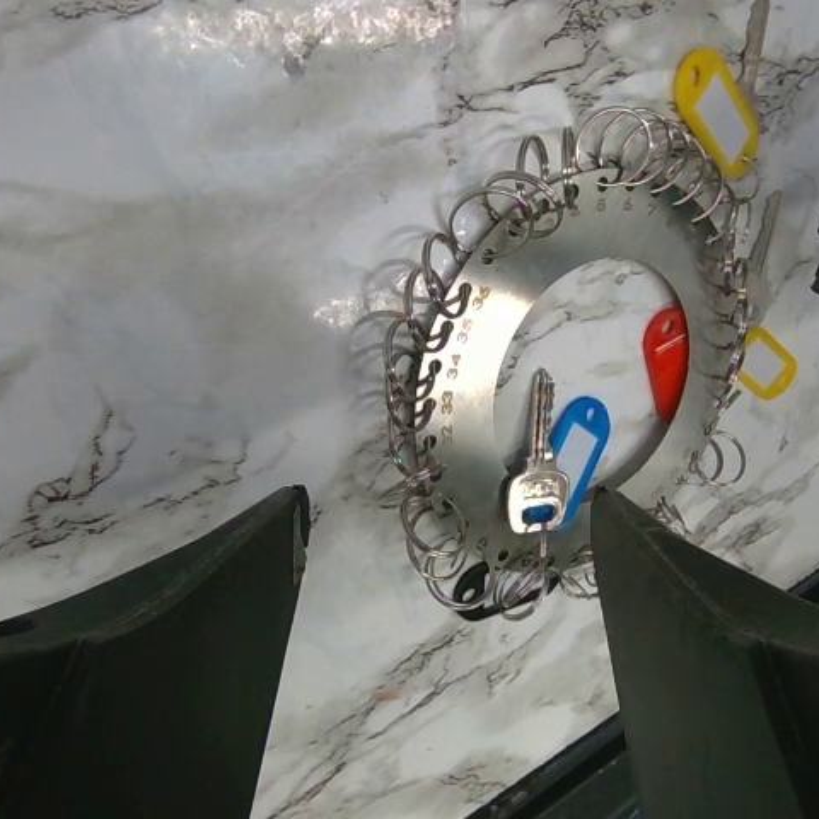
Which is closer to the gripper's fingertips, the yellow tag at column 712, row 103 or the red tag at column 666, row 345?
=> the red tag
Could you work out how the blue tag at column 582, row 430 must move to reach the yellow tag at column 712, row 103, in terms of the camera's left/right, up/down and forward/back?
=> right: 0.041 m, up: 0.108 m, back: 0.016 m
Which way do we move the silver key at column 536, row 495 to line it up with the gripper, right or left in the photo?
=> left
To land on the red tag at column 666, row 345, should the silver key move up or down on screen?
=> up
